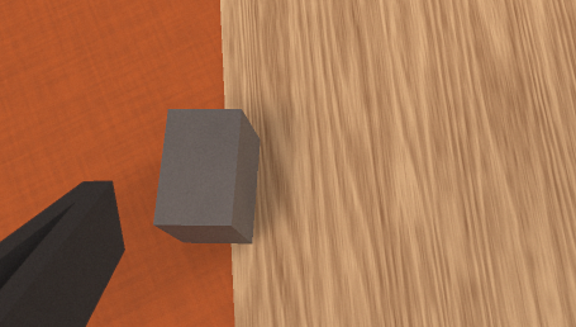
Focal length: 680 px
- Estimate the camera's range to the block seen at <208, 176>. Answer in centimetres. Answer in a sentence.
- I'd estimate 23.9 cm.
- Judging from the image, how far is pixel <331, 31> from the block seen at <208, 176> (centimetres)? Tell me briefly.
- Somewhere around 8.9 cm.
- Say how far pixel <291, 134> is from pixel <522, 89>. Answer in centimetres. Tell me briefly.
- Around 9.5 cm.
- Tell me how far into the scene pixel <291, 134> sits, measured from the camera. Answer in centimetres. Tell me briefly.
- Approximately 27.6 cm.
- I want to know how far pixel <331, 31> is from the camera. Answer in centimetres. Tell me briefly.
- About 28.7 cm from the camera.
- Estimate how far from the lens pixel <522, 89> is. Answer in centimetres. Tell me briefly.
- Somewhere near 26.6 cm.
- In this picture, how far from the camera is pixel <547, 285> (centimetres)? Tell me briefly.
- About 24.3 cm from the camera.
